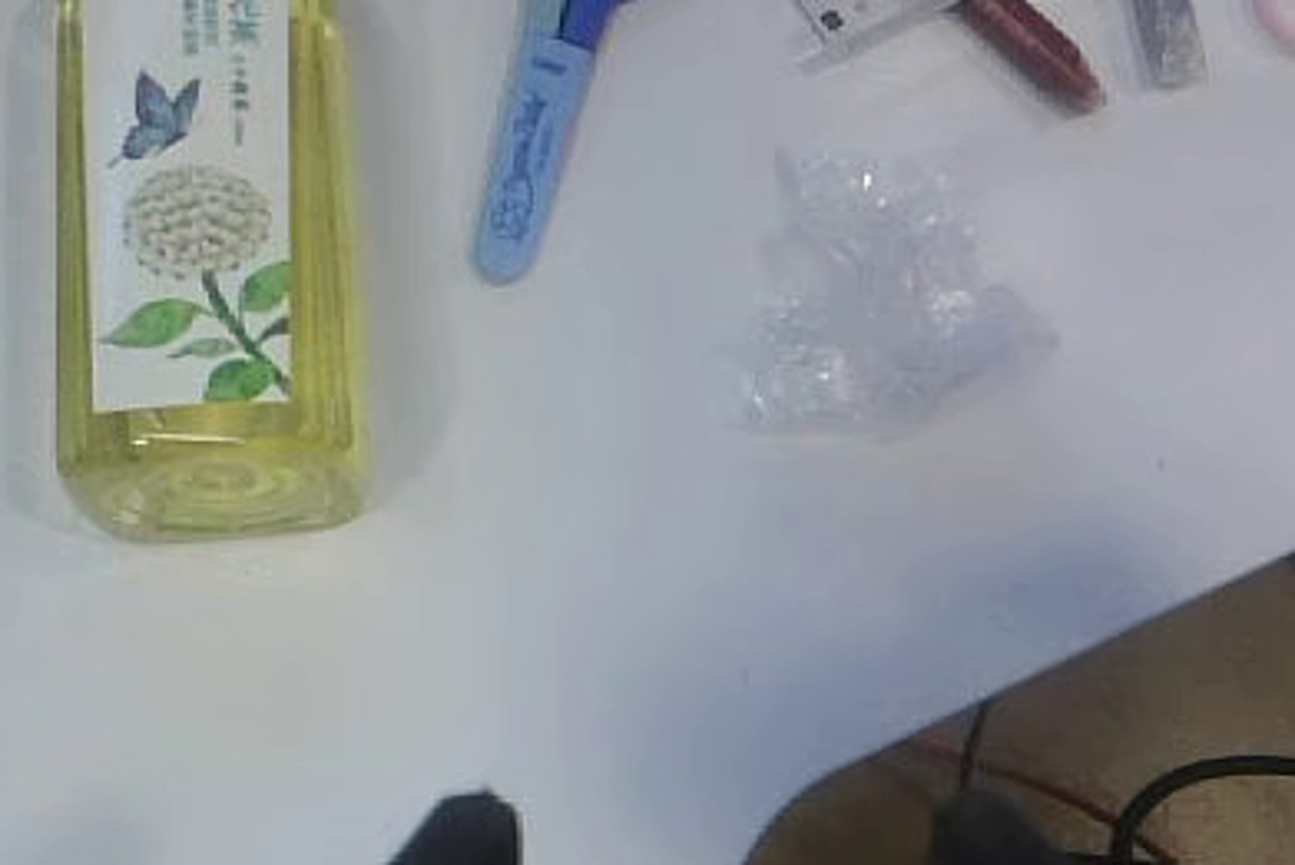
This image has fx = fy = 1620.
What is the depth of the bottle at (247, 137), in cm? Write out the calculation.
Physical span ≈ 6.1 cm
Edge pixels: (61, 137), (349, 137)
Apparent span = 349 - 61 = 288 px
Depth = focal length · physical span / apparent span = 1620 · 6.1 / 288 = 34.3 cm
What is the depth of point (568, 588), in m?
0.386
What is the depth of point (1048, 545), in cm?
40.9
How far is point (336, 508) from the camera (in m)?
0.369
